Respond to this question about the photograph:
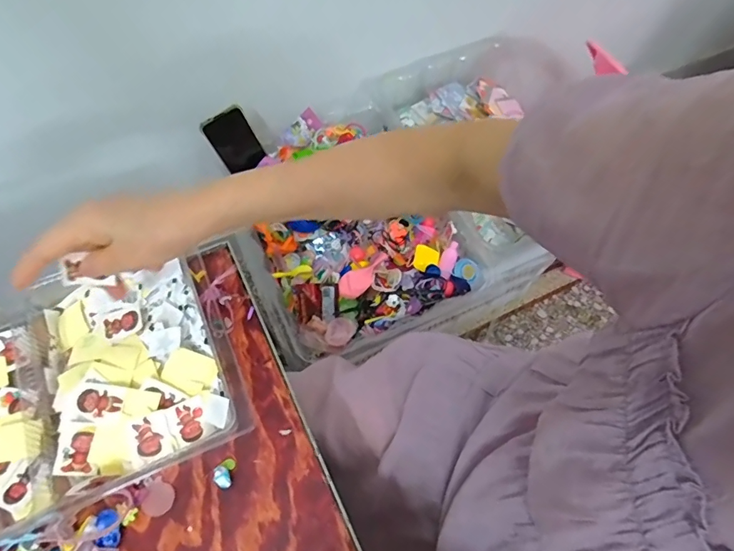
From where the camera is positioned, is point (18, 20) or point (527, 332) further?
point (527, 332)

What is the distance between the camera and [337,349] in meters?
0.697

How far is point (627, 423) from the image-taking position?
0.224 meters

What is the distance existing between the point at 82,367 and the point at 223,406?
0.134m

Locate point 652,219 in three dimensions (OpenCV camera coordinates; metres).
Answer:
(0.137, -0.027, 0.215)

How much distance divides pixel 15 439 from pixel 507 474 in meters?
0.427

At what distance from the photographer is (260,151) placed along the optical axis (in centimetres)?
78.5

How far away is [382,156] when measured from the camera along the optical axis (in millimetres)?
351

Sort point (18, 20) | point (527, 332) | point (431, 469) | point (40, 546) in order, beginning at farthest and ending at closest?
point (527, 332) → point (18, 20) → point (431, 469) → point (40, 546)

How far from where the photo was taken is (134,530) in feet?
1.198

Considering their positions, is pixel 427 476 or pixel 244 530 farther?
pixel 427 476

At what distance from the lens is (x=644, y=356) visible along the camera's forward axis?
21.8cm

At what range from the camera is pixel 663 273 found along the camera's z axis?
0.209m

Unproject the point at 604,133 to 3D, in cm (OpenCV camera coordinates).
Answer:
(13.3, -8.0, 24.9)

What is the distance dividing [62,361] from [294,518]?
255 mm

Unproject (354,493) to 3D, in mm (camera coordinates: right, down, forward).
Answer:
(-14, 247, 502)

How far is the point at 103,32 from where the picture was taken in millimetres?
730

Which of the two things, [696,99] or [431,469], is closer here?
[696,99]

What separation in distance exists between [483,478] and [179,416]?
0.270 metres

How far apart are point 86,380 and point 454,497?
343 millimetres

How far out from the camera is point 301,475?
38.8 centimetres

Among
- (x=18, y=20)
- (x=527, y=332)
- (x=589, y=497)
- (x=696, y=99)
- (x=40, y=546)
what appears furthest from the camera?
(x=527, y=332)

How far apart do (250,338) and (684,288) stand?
359 millimetres
